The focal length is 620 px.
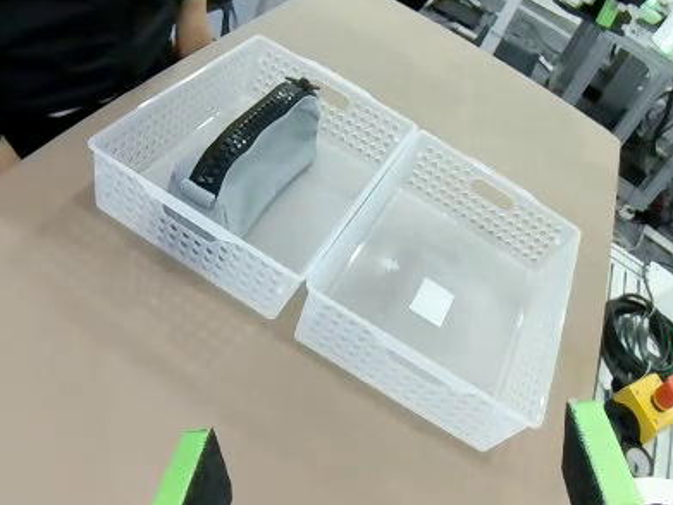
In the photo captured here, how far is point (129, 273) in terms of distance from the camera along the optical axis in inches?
19.78

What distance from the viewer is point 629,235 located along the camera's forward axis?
2.512 meters

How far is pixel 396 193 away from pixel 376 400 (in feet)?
0.886

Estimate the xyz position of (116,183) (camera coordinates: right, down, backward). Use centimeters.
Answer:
(-18.2, -5.7, -49.3)

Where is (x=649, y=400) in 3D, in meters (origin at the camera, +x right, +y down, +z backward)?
(0.417, 0.196, -0.743)

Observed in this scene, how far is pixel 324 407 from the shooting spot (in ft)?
1.600

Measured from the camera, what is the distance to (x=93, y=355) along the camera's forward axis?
0.442 metres

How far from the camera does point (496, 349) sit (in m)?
0.594

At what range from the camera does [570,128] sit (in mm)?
995

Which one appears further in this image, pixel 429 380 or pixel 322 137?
pixel 322 137

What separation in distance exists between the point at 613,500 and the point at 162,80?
68.8 centimetres

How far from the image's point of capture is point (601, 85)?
2635 mm

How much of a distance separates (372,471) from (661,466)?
0.520m

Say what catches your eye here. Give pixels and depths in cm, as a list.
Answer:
- grey pouch (246,159): 53.1 cm

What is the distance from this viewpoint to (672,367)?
2.772 ft

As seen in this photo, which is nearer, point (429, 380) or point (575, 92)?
point (429, 380)

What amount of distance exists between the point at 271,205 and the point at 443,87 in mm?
431

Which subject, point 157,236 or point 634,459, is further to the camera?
point 634,459
